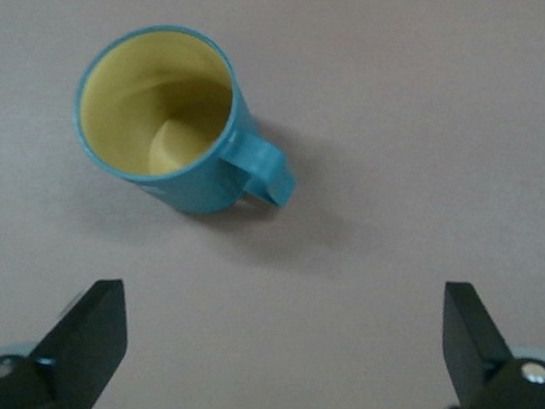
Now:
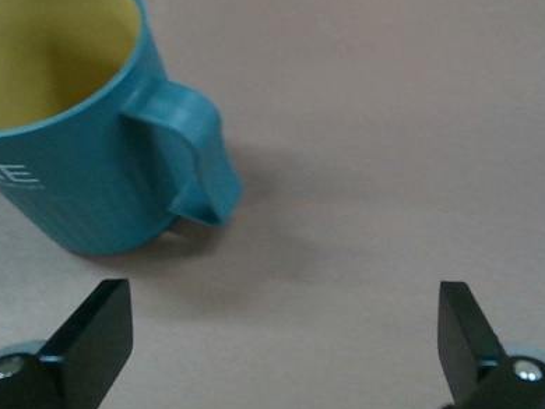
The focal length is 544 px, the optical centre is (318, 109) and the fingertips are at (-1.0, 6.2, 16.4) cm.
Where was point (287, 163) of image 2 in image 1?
[329, 151]
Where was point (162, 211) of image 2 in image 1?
[238, 191]
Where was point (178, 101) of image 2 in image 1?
[257, 150]
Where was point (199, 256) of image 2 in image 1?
[262, 220]
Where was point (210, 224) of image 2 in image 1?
[270, 202]
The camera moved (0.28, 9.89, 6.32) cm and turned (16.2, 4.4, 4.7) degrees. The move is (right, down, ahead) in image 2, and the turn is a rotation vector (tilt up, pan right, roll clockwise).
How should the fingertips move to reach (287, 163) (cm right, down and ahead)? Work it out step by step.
Same point in image 1: (329, 151)
Lens distortion: small
Corrected for the turn = (329, 151) rotated by (-16.2, -4.4, -4.7) degrees = (297, 314)
Shift in y = 314 − 163 = 151 px
Pixels from centre = 314 − 109 = 205 px
Depth = (focal length × move down − pixels from centre × move ahead) ÷ shift = (544 × 9.89 − 205 × 6.32) ÷ 151 = (5380.16 − 1295.6) ÷ 151 = 4084.56 ÷ 151 = 27.1 cm
Right of the camera = (x − centre x) × depth ÷ focal length = (287 − 318) × 27.1 ÷ 544 = -1.5 cm
Down from the camera = (y − centre y) × depth ÷ focal length = (163 − 109) × 27.1 ÷ 544 = 2.7 cm
From the fingertips = (right, down, depth) − fingertips = (-1.5, 2.7, 27.1) − (-1.0, 6.2, 16.4) = (-0.5, -3.5, 10.7) cm
Between the fingers? no
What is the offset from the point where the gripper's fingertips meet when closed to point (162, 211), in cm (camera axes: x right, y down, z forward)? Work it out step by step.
Same point in image 1: (238, 191)
Lens distortion: small
Corrected for the turn = (238, 191) rotated by (-16.2, -4.4, -4.7) degrees = (200, 372)
Shift in y = 372 − 211 = 161 px
Pixels from centre = 372 − 109 = 263 px
Depth = (focal length × move down − pixels from centre × move ahead) ÷ shift = (544 × 9.89 − 263 × 6.32) ÷ 161 = (5380.16 − 1662.16) ÷ 161 = 3718 ÷ 161 = 23.1 cm
Right of the camera = (x − centre x) × depth ÷ focal length = (162 − 318) × 23.1 ÷ 544 = -6.6 cm
Down from the camera = (y − centre y) × depth ÷ focal length = (211 − 109) × 23.1 ÷ 544 = 4.3 cm
From the fingertips = (right, down, depth) − fingertips = (-6.6, 4.3, 23.1) − (-1.0, 6.2, 16.4) = (-5.6, -1.9, 6.7) cm
Between the fingers? no
